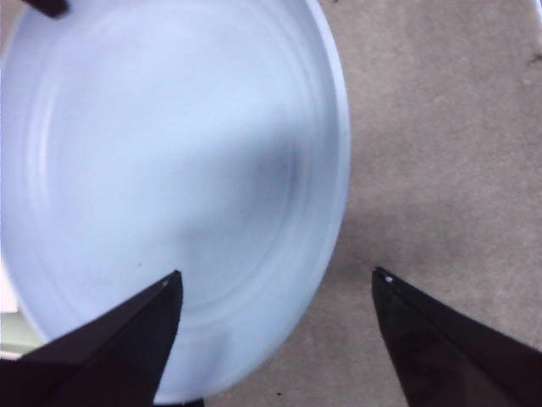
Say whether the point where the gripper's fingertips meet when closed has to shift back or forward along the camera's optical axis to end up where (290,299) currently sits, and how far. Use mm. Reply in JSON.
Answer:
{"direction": "forward", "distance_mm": 56}

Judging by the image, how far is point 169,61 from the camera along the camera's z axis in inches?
7.69

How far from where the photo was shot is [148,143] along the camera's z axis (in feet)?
0.664

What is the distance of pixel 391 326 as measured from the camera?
11.4cm

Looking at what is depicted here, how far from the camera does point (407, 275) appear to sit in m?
0.292

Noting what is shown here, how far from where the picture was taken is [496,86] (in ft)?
0.845

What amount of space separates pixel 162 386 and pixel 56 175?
13.0 centimetres

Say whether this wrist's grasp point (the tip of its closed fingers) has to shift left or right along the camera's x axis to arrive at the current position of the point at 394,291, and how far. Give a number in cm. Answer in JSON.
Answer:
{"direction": "right", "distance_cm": 3.4}

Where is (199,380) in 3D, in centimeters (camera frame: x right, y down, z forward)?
(-3.9, 8.7, 19.2)

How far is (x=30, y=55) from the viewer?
21.0 centimetres

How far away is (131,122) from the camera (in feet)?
0.680

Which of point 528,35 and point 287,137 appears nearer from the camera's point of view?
point 287,137

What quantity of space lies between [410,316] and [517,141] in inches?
8.06

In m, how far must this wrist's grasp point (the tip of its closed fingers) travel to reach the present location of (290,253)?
0.055

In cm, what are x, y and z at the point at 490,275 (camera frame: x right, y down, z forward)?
(14.4, 4.8, 26.1)

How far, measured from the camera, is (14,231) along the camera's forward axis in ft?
0.704

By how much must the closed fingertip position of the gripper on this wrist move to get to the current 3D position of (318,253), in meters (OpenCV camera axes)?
(0.020, -0.002, 0.059)

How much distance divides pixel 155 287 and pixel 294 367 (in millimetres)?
269

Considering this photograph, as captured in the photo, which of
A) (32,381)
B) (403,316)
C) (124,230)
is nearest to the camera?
(32,381)

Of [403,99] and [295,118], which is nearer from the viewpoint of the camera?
[295,118]

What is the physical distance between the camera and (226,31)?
0.185 metres

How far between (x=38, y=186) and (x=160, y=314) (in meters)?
0.157

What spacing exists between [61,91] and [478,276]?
0.940 feet

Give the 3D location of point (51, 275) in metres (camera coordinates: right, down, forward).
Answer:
(-0.127, 0.040, 0.216)

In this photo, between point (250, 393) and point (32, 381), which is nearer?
point (32, 381)

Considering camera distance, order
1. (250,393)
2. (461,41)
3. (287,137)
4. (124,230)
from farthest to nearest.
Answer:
1. (250,393)
2. (461,41)
3. (124,230)
4. (287,137)

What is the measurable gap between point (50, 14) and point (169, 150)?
100mm
